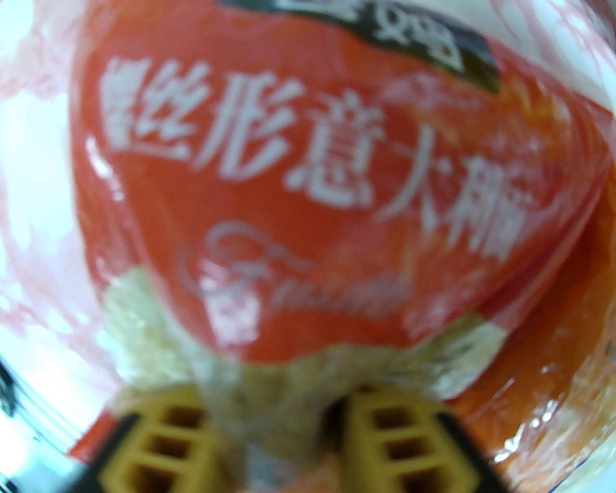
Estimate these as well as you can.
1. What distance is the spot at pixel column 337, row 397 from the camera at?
The spot at pixel column 337, row 397 sits about 0.071 meters away.
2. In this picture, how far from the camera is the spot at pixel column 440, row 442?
Roughly 0.049 meters.
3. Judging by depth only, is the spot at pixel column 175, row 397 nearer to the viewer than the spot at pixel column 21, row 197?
yep
